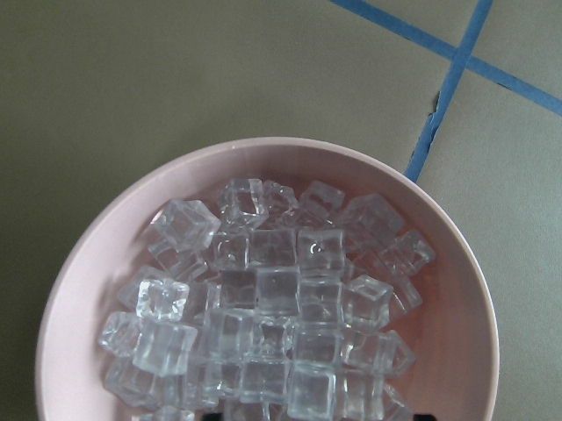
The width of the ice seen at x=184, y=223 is 30 millimetres.
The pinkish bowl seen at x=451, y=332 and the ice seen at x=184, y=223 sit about 149 millimetres from each other.
